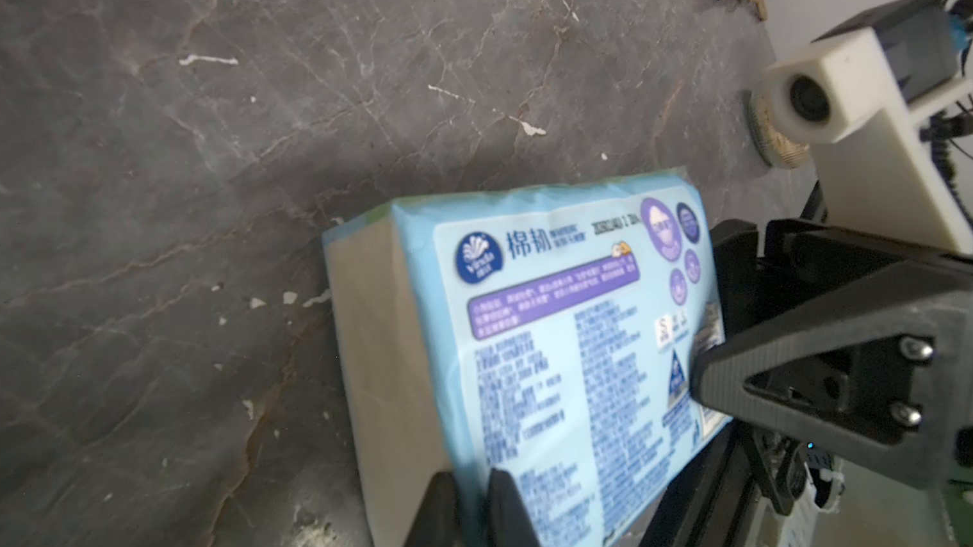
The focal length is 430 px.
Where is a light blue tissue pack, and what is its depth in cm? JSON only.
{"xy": [564, 281], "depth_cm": 11.5}
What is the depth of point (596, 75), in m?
0.250
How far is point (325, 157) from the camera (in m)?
0.145
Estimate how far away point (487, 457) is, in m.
0.093
